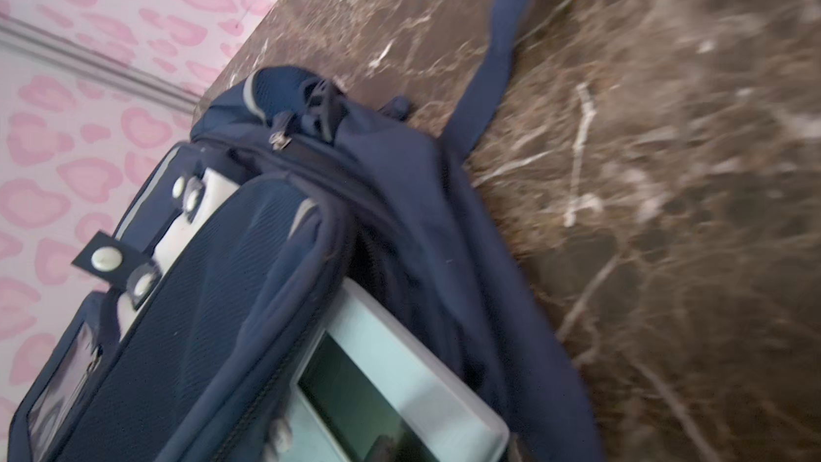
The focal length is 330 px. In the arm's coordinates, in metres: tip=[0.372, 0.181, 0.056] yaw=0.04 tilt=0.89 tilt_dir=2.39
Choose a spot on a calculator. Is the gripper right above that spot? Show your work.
Calculator: at (387, 404)
Going straight down, the gripper lands at: (449, 428)
Gap right in the image ~ -0.017 m
Gap up in the image ~ 0.005 m
Image right, in the arm's axes = (cos(yaw), sin(yaw)) = (cos(0.04), sin(0.04)) = (0.999, 0.040)
Image up, in the arm's axes = (-sin(yaw), cos(yaw)) = (-0.040, 0.999)
Move = gap right * image right + gap up * image up = -0.017 * (0.999, 0.040) + 0.005 * (-0.040, 0.999) = (-0.017, 0.004) m
Goal = tip + move = (0.372, 0.181) + (-0.017, 0.004) = (0.355, 0.185) m
Length of the move = sqrt((-0.017)**2 + 0.004**2) = 0.017 m
Lined up (within 0.02 m)? 0.017 < 0.02, so yes
